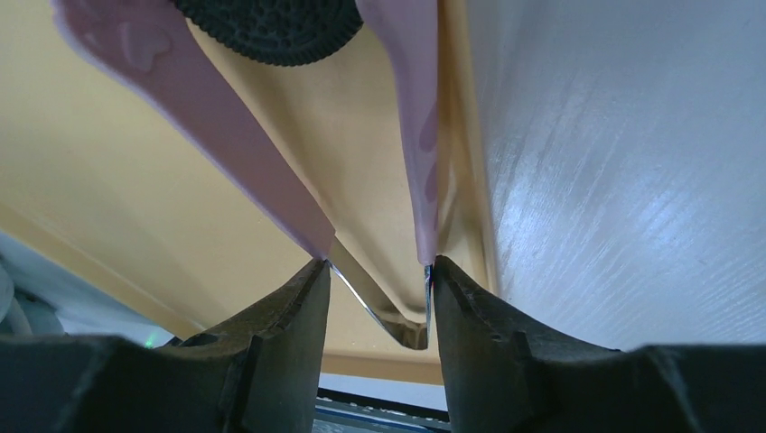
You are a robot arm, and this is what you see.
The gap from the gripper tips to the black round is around 89mm.
